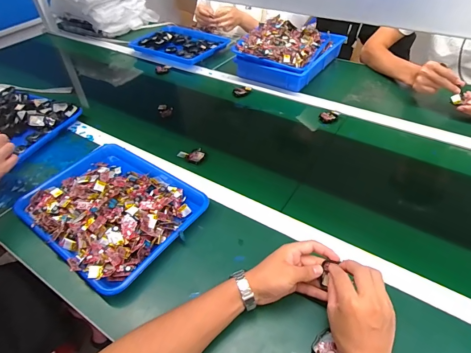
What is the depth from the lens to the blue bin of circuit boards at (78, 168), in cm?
62.1
